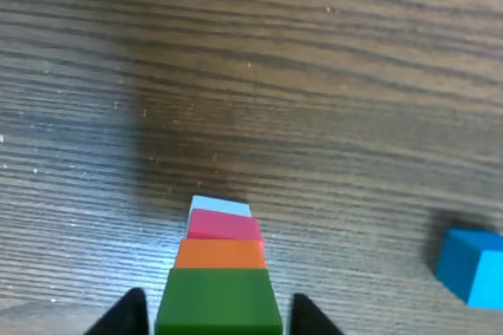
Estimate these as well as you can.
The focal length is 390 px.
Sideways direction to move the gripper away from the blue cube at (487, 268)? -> Left
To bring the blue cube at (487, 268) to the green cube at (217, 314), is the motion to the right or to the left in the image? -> Left
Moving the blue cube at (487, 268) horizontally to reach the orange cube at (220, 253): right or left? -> Left
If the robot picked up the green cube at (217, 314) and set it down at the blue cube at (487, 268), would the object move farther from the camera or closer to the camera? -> Farther
